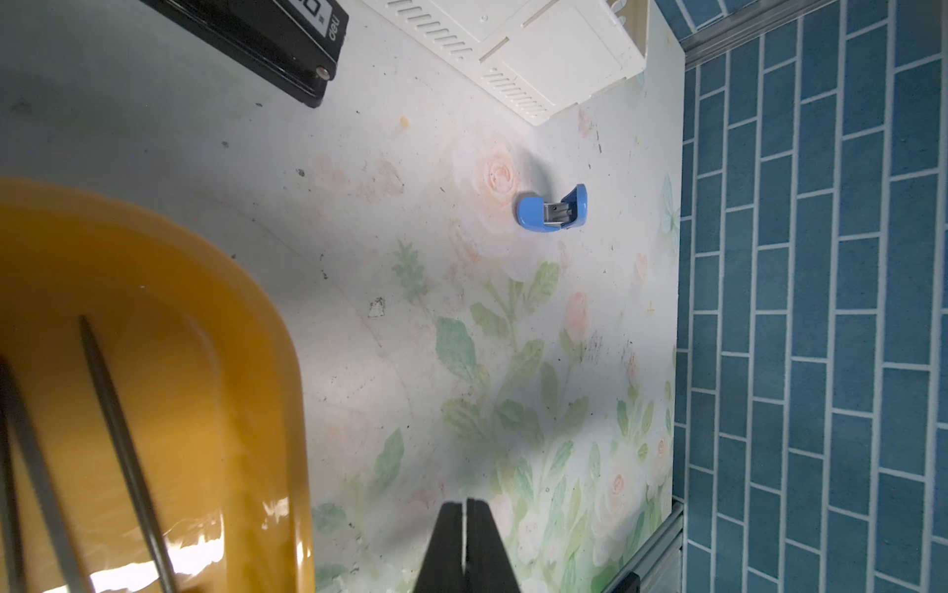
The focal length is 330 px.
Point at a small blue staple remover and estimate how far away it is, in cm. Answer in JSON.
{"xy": [541, 217], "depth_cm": 27.6}
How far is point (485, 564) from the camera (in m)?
0.07
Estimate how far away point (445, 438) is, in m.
0.23
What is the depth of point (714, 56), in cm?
56.3
